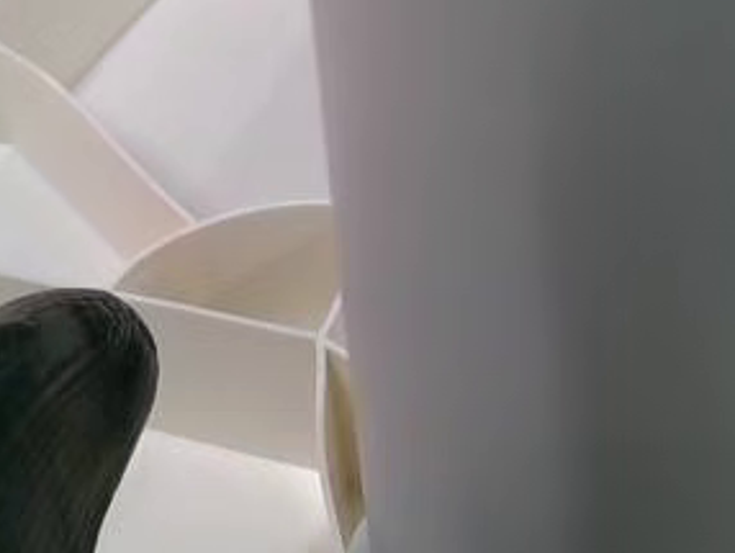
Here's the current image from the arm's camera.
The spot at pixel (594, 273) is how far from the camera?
4.9 cm, roughly.

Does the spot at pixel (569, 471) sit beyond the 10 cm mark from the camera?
No

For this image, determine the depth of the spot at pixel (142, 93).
I'd estimate 24.0 cm.

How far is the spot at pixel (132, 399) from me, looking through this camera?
8.5 cm or so.

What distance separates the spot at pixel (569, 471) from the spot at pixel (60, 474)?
About 3.6 cm apart.

